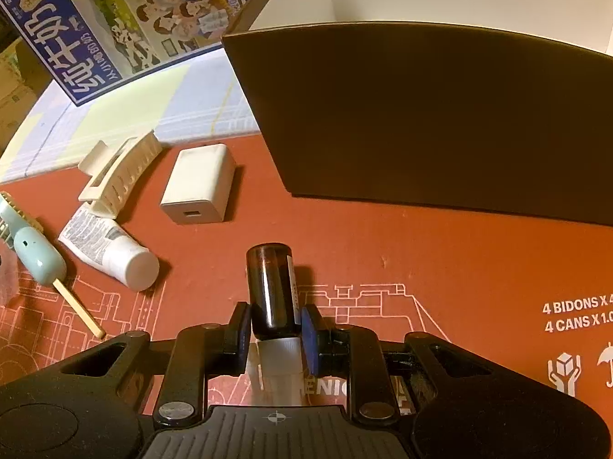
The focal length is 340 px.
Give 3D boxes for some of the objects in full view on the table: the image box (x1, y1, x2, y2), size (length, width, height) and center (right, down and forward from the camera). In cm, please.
1. white power adapter: [160, 144, 235, 224]; [5.2, 4.1, 2.3]; [-7.2, -3.0, 23.0] cm

